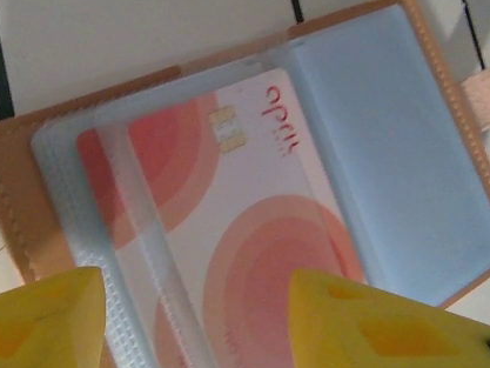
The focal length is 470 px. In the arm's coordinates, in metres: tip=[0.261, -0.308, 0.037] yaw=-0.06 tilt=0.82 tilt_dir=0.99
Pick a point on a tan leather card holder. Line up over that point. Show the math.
Tan leather card holder: at (9, 189)
Spot straight below the gripper: (159, 282)
Offset right in the picture ≈ -0.034 m
Offset up in the picture ≈ 0.021 m
Picture right, in the arm's axes = (cos(yaw), sin(yaw)) = (cos(-0.06), sin(-0.06)) = (0.998, -0.060)
Picture up, in the arm's axes = (-sin(yaw), cos(yaw)) = (0.060, 0.998)
Move = offset right × picture right + offset up × picture up = -0.034 × (0.998, -0.060) + 0.021 × (0.060, 0.998) = (-0.033, 0.023) m
Goal = tip + move = (0.261, -0.308) + (-0.033, 0.023) = (0.228, -0.285) m
Length of the move = √((-0.033)² + 0.023²) = 0.040 m
Lined up before moving (within 0.02 m)? 0.040 ≥ 0.02, so no
